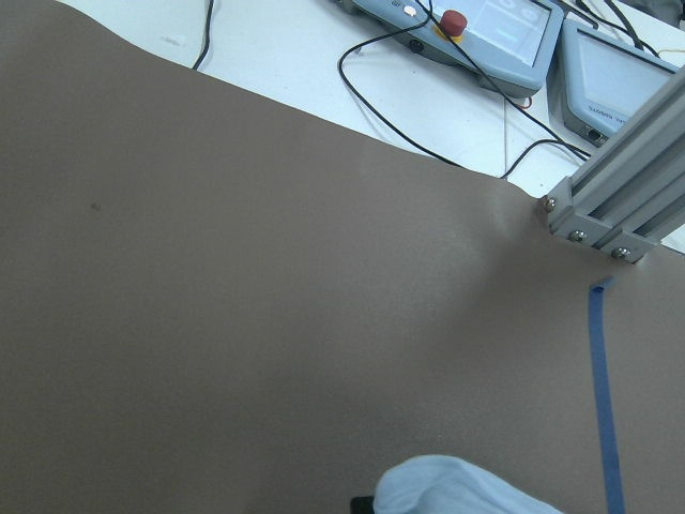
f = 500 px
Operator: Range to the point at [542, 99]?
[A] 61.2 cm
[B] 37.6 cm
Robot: [A]
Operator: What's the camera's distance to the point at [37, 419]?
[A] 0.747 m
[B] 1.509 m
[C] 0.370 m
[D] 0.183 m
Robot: [D]
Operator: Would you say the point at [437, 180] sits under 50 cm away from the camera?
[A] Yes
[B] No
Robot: [A]
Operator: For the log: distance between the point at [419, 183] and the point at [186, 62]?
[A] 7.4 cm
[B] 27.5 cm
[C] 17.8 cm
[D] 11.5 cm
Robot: [B]
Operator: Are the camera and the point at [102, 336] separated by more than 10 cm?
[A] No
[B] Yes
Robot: [B]
